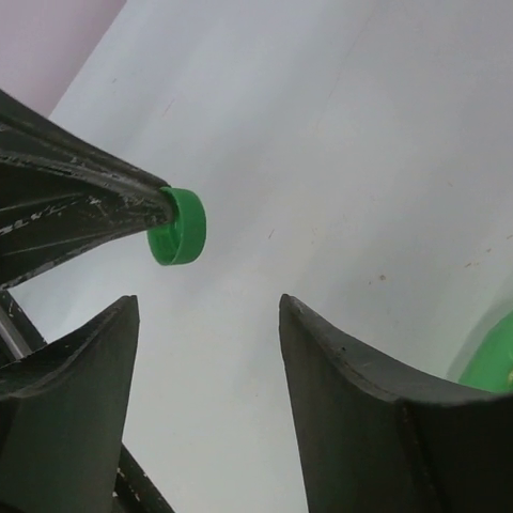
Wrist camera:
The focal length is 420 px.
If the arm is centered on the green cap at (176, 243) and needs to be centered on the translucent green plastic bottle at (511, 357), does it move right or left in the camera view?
right

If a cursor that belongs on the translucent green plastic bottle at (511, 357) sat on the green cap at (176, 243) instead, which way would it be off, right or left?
left

